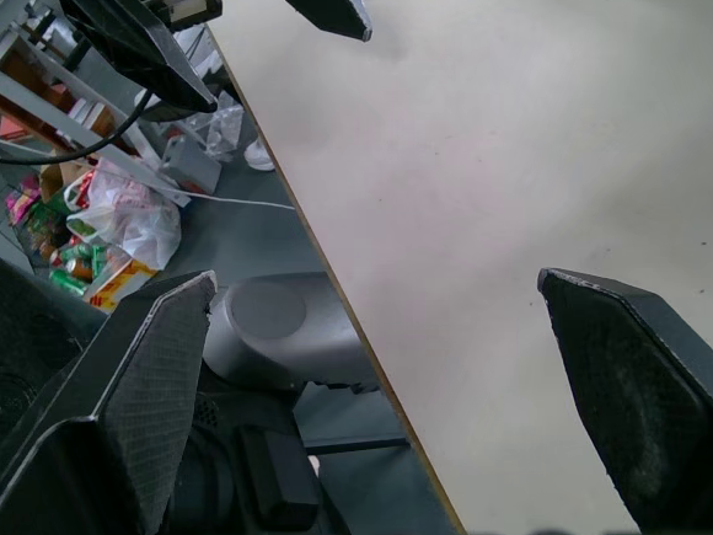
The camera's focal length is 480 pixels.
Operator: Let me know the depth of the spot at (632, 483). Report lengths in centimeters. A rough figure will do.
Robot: 7 centimeters
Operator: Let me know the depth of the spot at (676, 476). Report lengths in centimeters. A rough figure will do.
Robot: 6 centimeters
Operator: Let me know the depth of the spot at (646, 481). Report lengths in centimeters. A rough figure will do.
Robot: 7 centimeters
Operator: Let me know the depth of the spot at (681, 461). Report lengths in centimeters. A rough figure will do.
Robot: 6 centimeters
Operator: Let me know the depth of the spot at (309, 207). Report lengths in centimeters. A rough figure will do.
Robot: 23 centimeters
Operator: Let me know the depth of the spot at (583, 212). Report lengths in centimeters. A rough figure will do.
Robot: 17 centimeters
